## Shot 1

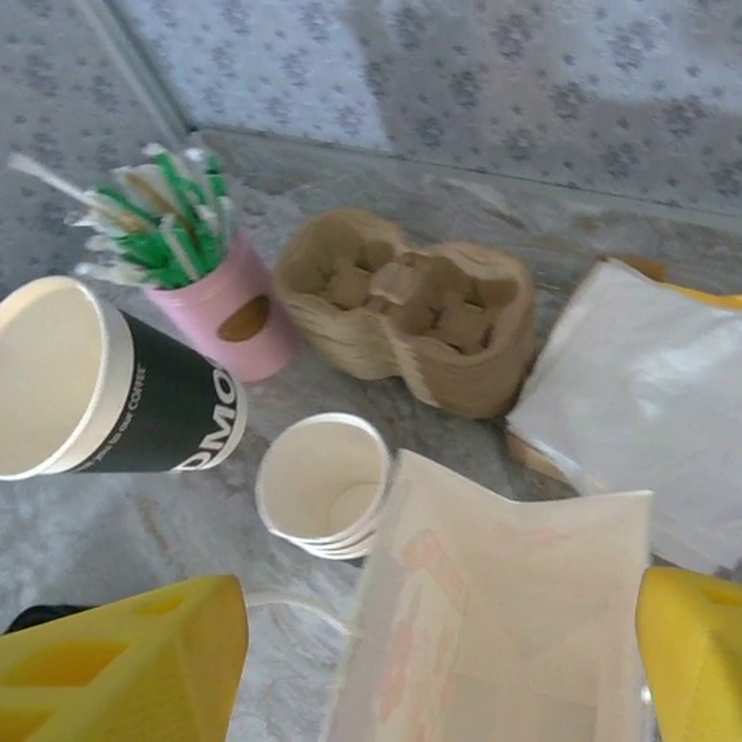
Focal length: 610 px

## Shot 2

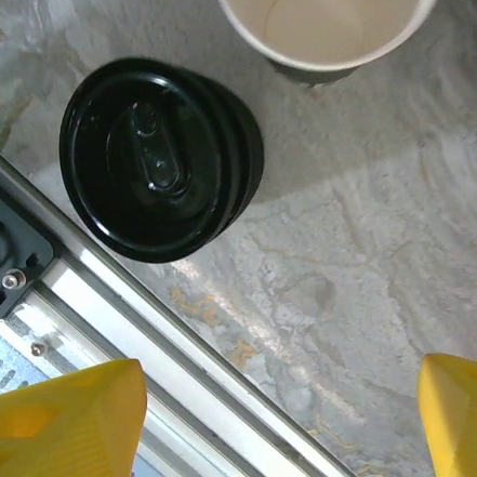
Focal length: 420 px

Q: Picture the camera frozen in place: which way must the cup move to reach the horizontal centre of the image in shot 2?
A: Left
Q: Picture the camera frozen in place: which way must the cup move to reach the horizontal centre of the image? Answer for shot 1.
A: Right
